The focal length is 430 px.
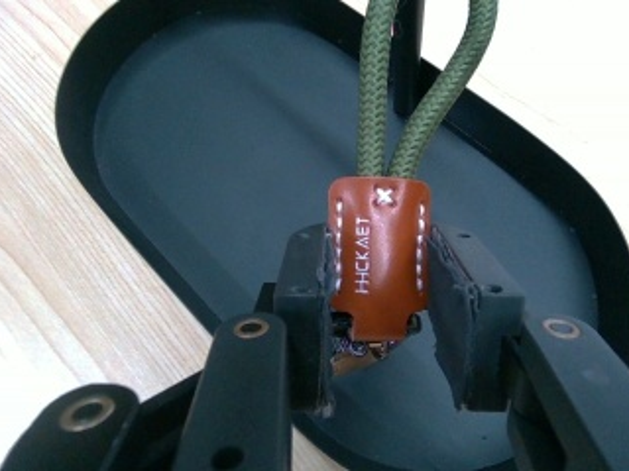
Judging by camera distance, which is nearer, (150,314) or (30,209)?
(150,314)

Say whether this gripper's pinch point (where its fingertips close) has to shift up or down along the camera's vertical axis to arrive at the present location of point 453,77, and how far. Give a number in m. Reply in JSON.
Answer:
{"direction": "up", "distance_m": 0.045}

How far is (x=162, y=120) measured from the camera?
245mm

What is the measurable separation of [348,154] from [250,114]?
0.198 ft

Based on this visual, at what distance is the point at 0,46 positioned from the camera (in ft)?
0.922

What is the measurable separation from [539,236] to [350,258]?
133 mm

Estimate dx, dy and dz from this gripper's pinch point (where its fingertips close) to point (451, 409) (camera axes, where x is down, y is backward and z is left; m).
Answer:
(0.066, -0.063, -0.041)

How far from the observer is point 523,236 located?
19.2 centimetres

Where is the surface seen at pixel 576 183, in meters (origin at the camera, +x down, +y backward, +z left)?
(-0.022, -0.170, -0.110)

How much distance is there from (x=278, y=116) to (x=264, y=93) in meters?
0.018

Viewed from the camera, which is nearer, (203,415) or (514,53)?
(203,415)

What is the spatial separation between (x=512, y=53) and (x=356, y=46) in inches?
3.37

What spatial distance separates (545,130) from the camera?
0.689ft

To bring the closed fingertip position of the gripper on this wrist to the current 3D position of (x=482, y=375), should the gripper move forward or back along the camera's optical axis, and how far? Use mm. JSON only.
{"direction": "back", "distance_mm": 36}

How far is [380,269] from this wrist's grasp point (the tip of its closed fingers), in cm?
1.6

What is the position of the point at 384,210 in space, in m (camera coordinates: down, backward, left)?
(-0.006, -0.095, -0.016)

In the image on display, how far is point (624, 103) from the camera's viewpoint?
20.9cm

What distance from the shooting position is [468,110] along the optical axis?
7.76 inches

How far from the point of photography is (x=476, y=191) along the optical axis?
20.3cm

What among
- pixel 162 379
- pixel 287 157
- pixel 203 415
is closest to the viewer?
pixel 203 415

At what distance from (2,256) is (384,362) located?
0.202m

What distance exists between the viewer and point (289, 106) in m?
0.235

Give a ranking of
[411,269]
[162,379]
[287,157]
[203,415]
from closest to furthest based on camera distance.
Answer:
[203,415] → [411,269] → [162,379] → [287,157]

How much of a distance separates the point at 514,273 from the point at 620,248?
0.043 m

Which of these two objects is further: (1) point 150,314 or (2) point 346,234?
(1) point 150,314

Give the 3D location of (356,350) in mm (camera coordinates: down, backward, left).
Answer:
(29, -107, -11)

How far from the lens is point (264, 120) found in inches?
9.25
